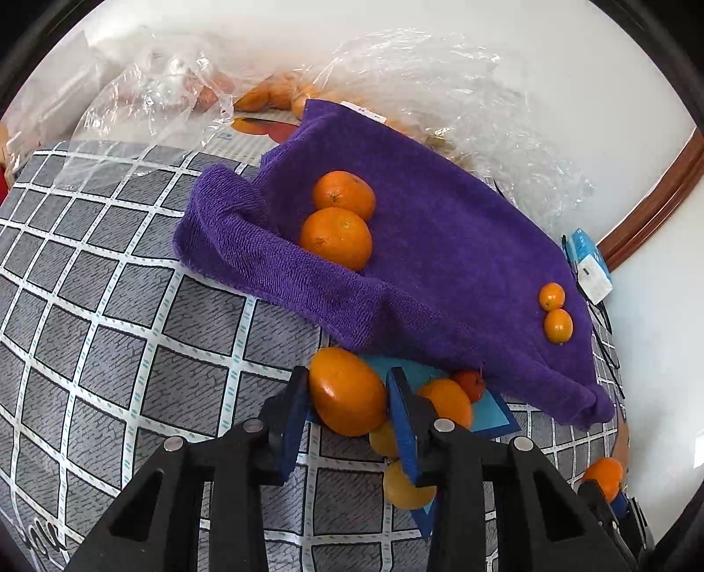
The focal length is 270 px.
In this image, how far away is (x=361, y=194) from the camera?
0.159 meters

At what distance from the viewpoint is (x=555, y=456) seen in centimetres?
15.6

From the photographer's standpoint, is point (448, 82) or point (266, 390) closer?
point (266, 390)

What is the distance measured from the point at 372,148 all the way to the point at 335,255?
0.161 m

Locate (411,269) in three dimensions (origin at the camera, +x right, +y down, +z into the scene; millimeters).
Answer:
(43, -25, 182)

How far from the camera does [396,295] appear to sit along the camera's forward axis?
0.120 meters

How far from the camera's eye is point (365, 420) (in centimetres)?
10.5

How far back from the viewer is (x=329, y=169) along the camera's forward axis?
19.4cm

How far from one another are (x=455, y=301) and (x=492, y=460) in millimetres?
136

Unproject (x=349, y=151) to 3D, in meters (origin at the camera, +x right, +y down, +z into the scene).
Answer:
(0.001, -0.138, 0.215)

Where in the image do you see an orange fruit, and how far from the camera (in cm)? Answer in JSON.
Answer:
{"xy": [348, 392], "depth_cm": 10.4}

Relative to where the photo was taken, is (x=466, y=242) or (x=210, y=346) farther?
(x=466, y=242)

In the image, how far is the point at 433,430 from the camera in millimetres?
73

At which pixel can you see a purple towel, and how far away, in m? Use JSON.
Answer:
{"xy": [440, 264], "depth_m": 0.197}

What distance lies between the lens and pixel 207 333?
117 millimetres

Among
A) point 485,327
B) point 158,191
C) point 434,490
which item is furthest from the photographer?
point 485,327

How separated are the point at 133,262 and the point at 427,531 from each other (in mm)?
216

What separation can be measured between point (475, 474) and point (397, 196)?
21.9 centimetres

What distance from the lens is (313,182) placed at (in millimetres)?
174
